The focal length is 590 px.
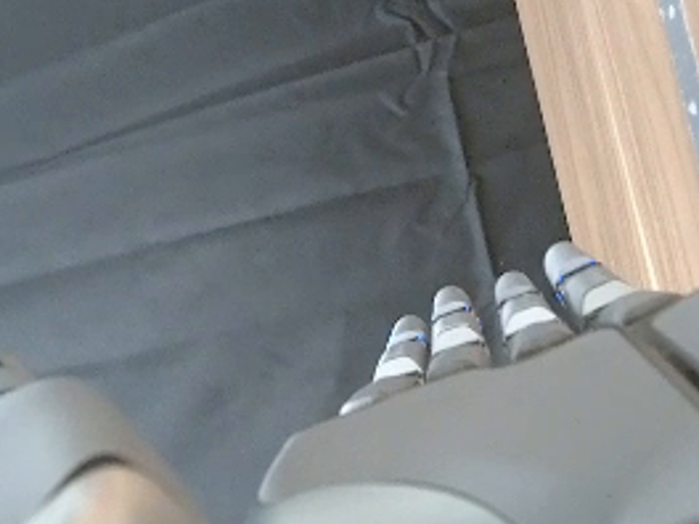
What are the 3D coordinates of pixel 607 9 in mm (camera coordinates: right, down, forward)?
(137, -123, 300)

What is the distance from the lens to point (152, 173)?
54.8cm

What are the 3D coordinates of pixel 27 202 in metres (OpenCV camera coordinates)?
(-0.306, -0.054, 0.569)

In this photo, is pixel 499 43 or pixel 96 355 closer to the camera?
pixel 499 43

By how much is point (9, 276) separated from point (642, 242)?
54.5 centimetres

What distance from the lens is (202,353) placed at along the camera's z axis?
1.765 feet

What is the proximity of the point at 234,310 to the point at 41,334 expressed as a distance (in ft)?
0.62

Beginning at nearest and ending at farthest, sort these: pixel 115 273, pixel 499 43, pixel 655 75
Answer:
pixel 655 75 < pixel 499 43 < pixel 115 273

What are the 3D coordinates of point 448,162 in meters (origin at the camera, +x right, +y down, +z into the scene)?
(0.087, -0.080, 0.504)

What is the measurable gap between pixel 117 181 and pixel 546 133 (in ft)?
1.28

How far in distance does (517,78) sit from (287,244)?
242mm

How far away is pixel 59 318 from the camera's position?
0.56m

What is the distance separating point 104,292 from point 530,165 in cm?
39.9

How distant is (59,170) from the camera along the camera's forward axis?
1.850 ft

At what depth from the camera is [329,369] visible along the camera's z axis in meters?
0.52

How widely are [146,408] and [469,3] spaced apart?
1.444ft

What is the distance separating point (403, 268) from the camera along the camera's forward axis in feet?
1.67

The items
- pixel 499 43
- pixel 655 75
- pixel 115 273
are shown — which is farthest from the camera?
pixel 115 273

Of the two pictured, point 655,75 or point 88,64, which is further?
point 88,64

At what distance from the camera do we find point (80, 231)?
22.02 inches

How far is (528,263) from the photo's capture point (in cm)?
49.4

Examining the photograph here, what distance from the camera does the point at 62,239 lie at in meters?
0.56
